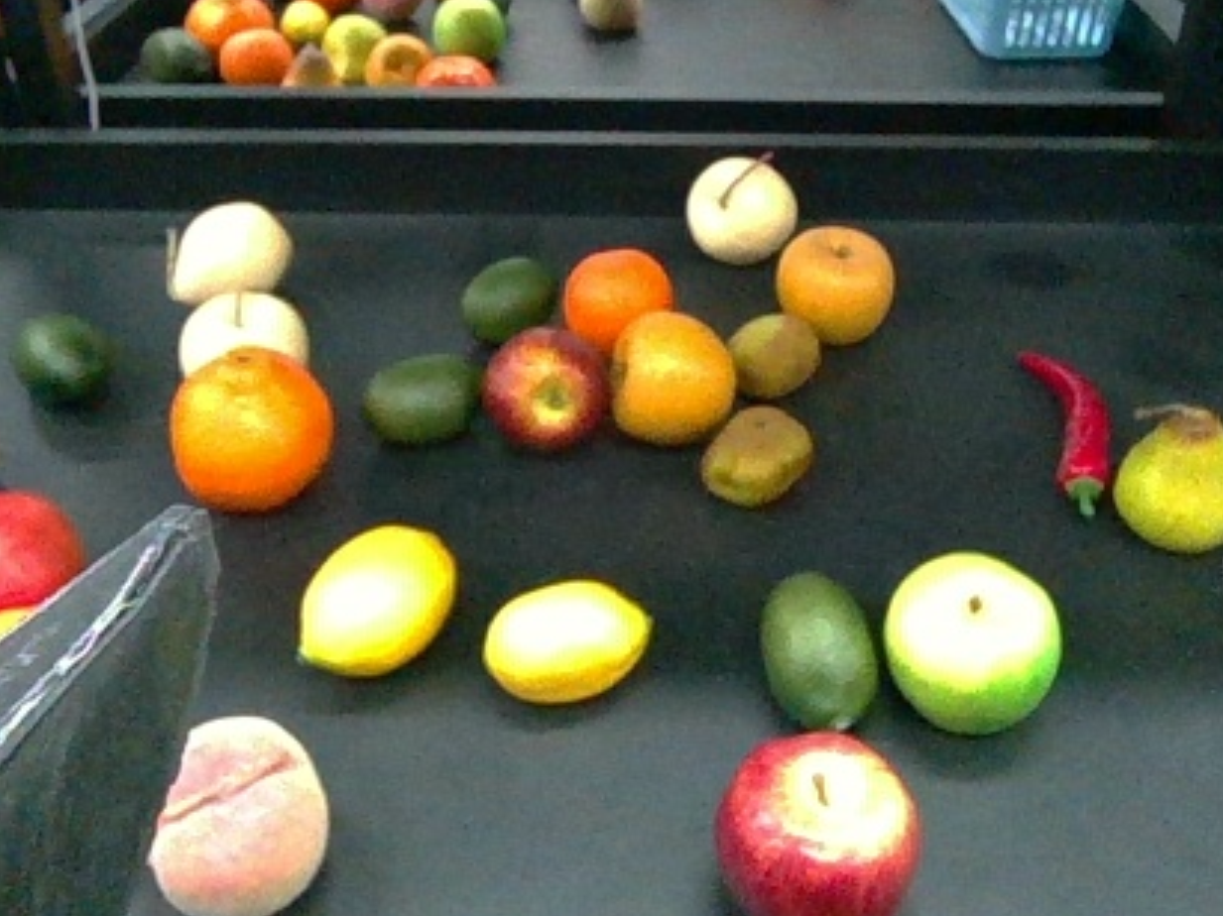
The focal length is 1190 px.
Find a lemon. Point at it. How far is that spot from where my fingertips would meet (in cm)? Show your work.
Where the fingertips would meet: at (709, 557), depth ≈ 10.0 cm
Lemon: at (566, 637), depth ≈ 58.5 cm
Ahead = object depth - fingertip depth = 58.5 - 10.0 = 48.5 cm
Right of the fingertips ≈ -3.2 cm
Down from the fingertips ≈ 14.9 cm
Distance = √(ahead² + right² + down²) = √(48.5² + (-3.2)² + 14.9²) = 50.8 cm
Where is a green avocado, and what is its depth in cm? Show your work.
Position in the image: (822, 649)
Edge pixels: (763, 651), (876, 651)
Size in the image = 876 - 763 = 113 px
Physical size ≈ 5.5 cm
Depth = focal length × physical size / size in the image = 1190 × 5.5 / 113 = 57.9 cm
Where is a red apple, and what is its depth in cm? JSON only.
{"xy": [816, 837], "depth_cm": 46.8}
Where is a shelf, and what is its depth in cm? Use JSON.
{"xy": [1066, 843], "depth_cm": 53.1}
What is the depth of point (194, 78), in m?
1.313
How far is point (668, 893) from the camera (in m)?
0.513
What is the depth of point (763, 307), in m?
0.934
